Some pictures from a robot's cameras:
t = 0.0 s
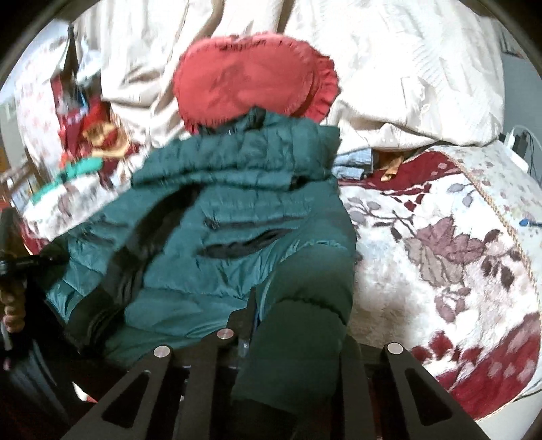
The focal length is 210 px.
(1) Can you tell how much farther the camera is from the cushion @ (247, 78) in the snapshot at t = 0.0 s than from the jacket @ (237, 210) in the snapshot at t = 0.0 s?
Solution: 115 mm
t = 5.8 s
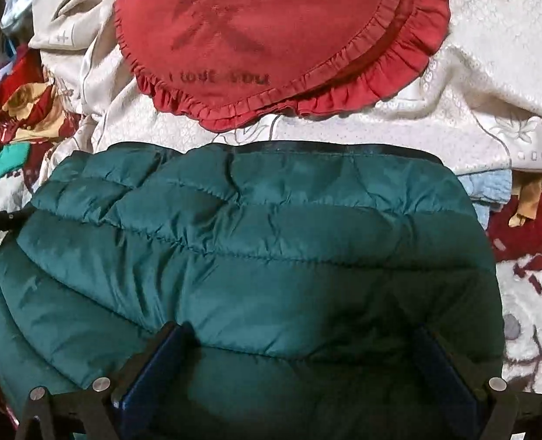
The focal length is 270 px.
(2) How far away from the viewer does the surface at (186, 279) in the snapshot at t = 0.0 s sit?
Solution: 186 mm
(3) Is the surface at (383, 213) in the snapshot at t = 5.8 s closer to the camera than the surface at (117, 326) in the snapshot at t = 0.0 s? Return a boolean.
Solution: True
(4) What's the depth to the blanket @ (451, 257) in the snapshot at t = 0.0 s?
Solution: 204 mm
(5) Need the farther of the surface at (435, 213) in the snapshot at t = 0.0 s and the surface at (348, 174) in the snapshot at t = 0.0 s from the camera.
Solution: The surface at (348, 174) in the snapshot at t = 0.0 s
